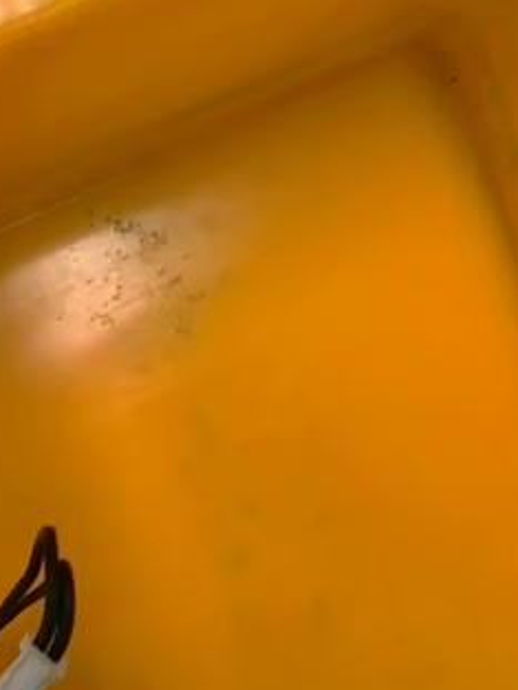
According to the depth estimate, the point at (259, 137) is 154 mm from the camera.
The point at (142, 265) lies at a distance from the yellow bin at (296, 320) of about 28 mm.
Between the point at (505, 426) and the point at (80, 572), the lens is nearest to the point at (80, 572).
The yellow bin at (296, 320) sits 154 mm from the camera.
